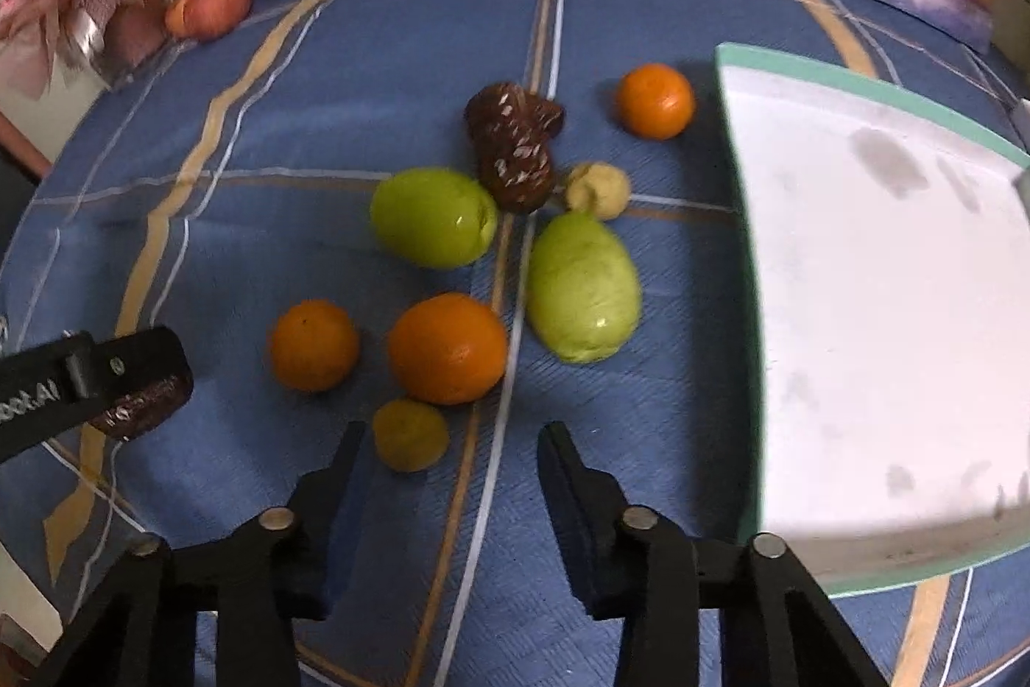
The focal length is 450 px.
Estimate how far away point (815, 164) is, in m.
0.155
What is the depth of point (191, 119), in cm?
29.8
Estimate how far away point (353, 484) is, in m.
0.092
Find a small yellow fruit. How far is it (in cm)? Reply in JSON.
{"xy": [409, 432], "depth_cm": 14.1}
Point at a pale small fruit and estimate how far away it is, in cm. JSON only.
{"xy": [595, 188], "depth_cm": 16.0}
